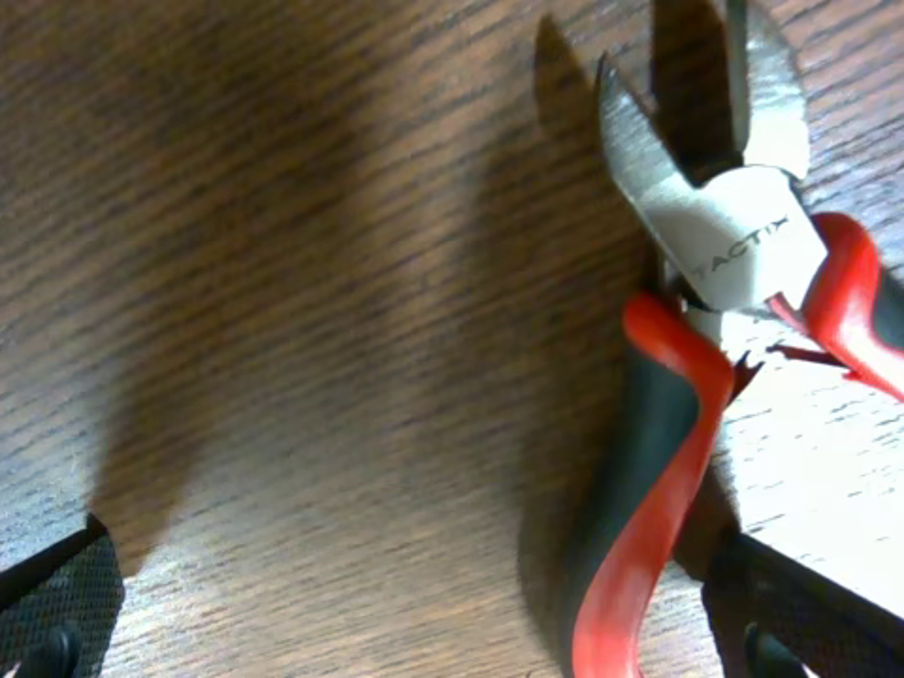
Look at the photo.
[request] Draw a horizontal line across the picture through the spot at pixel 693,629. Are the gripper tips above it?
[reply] yes
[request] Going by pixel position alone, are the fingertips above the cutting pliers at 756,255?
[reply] no
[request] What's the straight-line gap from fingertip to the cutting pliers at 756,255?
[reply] roughly 6.5 centimetres
